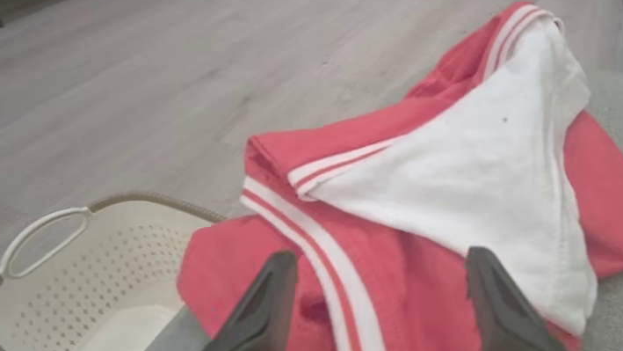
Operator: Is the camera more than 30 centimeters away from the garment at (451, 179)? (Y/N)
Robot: N
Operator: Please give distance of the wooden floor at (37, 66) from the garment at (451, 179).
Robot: 138.6 centimeters
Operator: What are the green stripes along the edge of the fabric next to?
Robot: There are no green stripes; the bands along the fabric's edge are red and white.
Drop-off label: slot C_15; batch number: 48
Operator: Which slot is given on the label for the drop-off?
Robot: Slot C_15
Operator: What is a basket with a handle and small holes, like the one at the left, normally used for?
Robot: Holding laundry
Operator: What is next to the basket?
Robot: A crumpled piece of clothing is next to the basket.
